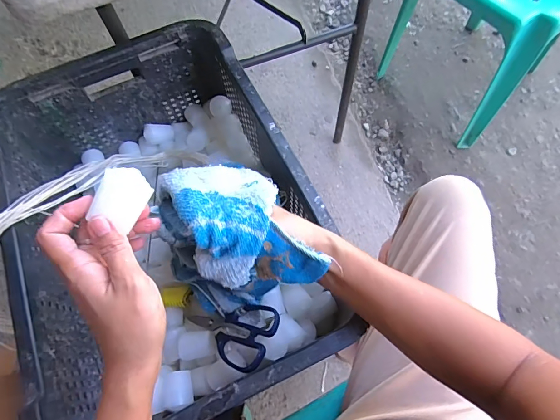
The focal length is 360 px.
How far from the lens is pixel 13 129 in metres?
0.541

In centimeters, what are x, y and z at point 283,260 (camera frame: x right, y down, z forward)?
(0.3, 4.5, 32.2)

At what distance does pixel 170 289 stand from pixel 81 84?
13.77 inches

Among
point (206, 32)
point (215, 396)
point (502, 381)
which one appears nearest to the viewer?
point (502, 381)

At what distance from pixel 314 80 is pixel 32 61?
1.035 meters

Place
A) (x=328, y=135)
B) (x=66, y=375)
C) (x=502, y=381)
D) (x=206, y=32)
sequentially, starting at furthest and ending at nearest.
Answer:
(x=328, y=135) → (x=206, y=32) → (x=66, y=375) → (x=502, y=381)

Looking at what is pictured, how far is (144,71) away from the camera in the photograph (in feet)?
1.943

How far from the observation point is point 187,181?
341 millimetres

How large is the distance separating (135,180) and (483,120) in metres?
1.050

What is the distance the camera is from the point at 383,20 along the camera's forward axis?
136.7cm

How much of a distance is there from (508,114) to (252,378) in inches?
47.55

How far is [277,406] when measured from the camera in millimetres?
886

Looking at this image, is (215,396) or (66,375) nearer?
(215,396)

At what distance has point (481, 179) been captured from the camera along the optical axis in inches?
43.27

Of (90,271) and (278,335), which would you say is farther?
(278,335)

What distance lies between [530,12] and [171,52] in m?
0.758

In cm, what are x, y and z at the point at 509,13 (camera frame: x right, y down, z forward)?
(50.3, -43.0, 78.9)

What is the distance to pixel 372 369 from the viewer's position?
46.2cm

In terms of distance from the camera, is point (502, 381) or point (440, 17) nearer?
point (502, 381)

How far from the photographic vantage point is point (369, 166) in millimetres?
1127

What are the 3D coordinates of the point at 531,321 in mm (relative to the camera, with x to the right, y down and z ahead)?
(656, 291, 939)

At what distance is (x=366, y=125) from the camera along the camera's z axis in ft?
3.934

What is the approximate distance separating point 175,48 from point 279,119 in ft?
2.116
